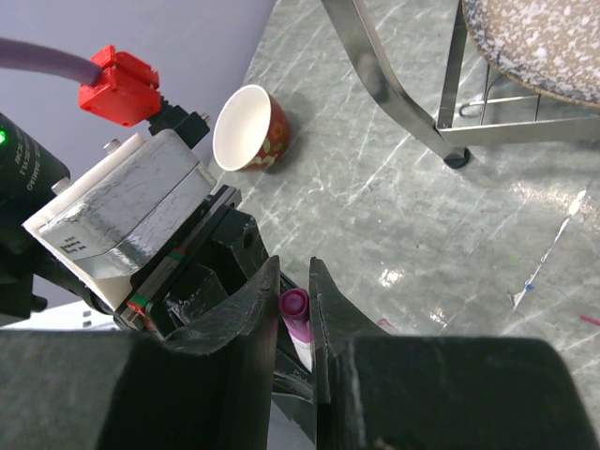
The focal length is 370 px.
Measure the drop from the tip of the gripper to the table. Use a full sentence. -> The fingertips are 0.228 m off the table.
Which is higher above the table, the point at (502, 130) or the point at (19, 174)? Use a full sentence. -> The one that's higher is the point at (19, 174).
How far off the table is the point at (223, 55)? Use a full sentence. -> Measured up from the table, the point at (223, 55) is at 0.032 m.
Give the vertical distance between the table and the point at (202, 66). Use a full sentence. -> The point at (202, 66) is 0.057 m above the table.
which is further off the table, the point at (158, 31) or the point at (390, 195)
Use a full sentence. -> Of the point at (158, 31) and the point at (390, 195), the point at (158, 31) is higher.
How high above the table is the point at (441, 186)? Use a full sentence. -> Relative to the table, the height of the point at (441, 186) is 0.000 m.
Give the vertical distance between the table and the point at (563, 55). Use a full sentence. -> Measured up from the table, the point at (563, 55) is at 0.052 m.
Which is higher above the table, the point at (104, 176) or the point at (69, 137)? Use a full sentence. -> The one that's higher is the point at (104, 176).
